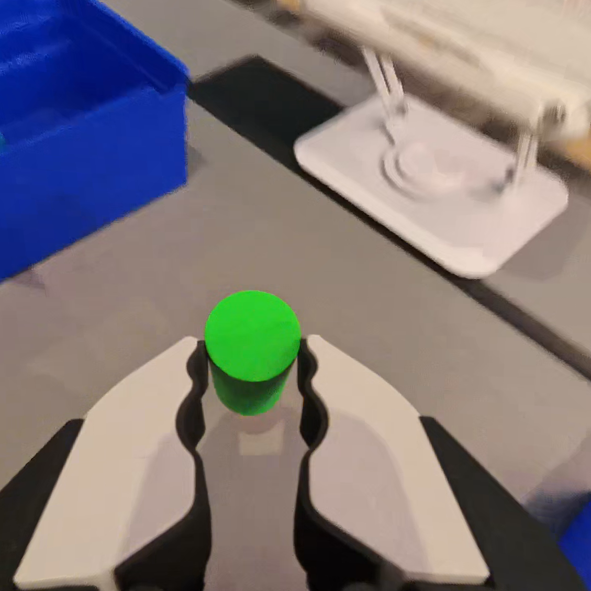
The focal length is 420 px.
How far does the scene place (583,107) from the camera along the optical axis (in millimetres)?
257

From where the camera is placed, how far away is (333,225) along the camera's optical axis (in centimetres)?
39.7

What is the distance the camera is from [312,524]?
0.066m

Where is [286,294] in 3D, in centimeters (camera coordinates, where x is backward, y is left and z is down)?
(-34.5, 1.0, 0.3)

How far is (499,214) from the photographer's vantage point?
16.30 inches

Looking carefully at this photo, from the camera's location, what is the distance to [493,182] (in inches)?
17.14

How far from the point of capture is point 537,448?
283 mm

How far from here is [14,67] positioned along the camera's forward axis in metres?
0.422

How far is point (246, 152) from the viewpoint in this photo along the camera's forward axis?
45.1 centimetres

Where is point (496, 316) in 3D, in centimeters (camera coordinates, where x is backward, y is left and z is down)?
(-34.8, -15.5, 2.1)

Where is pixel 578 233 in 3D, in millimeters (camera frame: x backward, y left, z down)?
(-413, -247, -48)

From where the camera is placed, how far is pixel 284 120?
1.602ft
